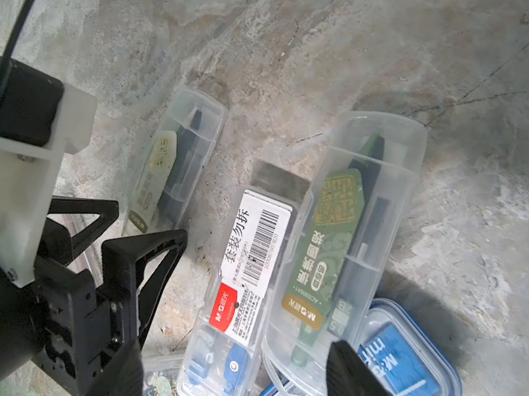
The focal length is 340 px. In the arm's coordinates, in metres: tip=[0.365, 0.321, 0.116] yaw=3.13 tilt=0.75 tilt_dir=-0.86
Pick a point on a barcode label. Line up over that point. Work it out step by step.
Barcode label: at (261, 219)
Spot straight below the gripper: (315, 292)
Offset right in the picture ≈ -0.033 m
Offset up in the picture ≈ 0.031 m
Picture right, in the arm's axes = (cos(yaw), sin(yaw)) = (cos(3.13), sin(3.13)) = (-1.000, 0.012)
Picture up, in the arm's axes = (-sin(yaw), cos(yaw)) = (-0.012, -1.000)
Move = offset right · picture right + offset up · picture up = -0.033 · (-1.000, 0.012) + 0.031 · (-0.012, -1.000) = (0.033, -0.031) m
New position = tip + move = (0.365, 0.321) + (0.033, -0.031) = (0.398, 0.290) m
Distance to move = √(0.033² + (-0.031)²) = 0.045 m
Lined up before the move (within 0.02 m)? 0.045 ≥ 0.02, so no
